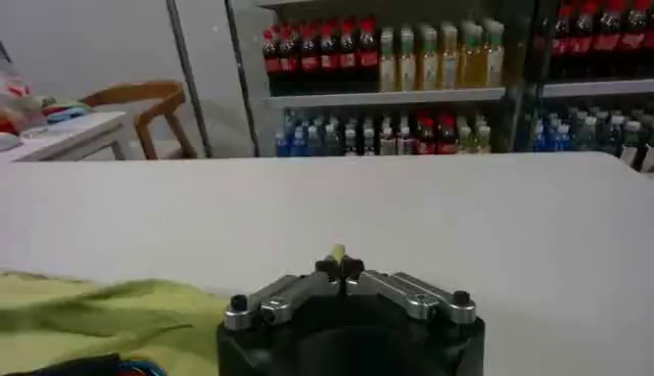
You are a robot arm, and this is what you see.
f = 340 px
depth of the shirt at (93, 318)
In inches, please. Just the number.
12.7
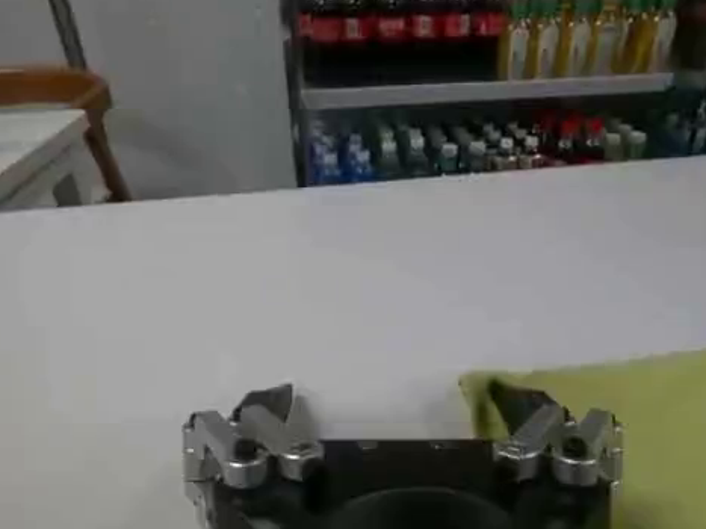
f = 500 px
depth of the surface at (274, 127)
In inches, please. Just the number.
66.0
